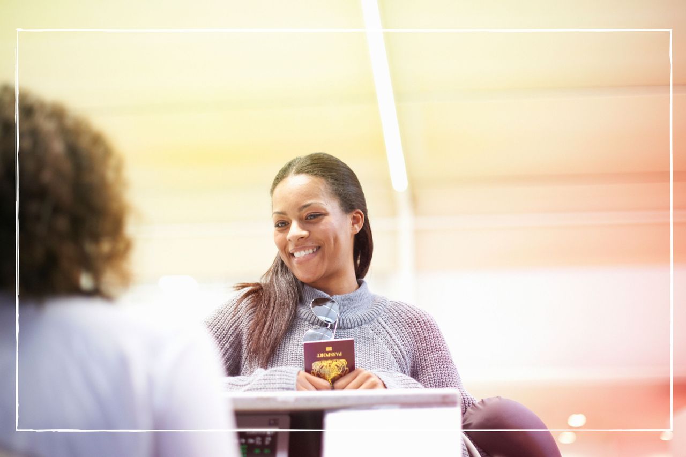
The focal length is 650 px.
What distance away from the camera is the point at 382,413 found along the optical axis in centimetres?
163

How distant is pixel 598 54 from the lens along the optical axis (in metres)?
1.92

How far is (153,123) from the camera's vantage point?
192cm

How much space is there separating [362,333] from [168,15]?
3.87 ft

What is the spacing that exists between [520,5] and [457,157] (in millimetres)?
528

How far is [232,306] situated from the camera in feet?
5.81

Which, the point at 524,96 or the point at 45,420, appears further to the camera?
the point at 524,96

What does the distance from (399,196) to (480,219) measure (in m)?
0.24

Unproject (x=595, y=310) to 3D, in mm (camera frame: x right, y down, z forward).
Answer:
(716, 232, 1833)

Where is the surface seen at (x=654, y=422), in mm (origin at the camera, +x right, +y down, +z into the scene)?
(902, 563, 1871)

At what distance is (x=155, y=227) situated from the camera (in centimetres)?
186

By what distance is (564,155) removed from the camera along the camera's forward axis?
188 centimetres

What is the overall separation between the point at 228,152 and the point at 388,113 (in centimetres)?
49

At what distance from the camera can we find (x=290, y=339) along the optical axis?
5.63ft

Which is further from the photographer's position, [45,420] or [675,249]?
[675,249]

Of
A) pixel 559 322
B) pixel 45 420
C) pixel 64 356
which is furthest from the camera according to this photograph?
pixel 559 322

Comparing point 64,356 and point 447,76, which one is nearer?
point 64,356

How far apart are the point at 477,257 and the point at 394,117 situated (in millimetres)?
485

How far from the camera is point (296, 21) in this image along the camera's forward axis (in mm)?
2035

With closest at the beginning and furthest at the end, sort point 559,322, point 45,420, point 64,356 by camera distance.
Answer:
point 64,356
point 45,420
point 559,322

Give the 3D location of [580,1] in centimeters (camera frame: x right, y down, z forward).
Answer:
(73, -70, 198)

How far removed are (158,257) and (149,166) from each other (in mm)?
266

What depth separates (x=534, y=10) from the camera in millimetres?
1998
